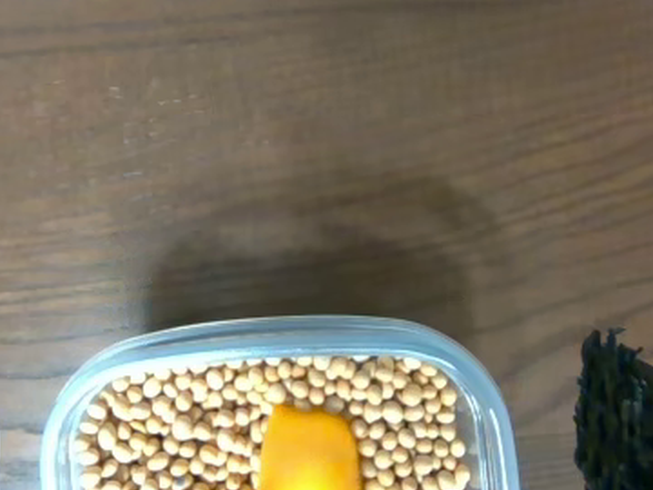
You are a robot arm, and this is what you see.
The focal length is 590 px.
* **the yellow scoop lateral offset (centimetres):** right 1.5
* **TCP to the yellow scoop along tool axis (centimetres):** 6.6
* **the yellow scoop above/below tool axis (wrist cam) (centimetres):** down 8.7
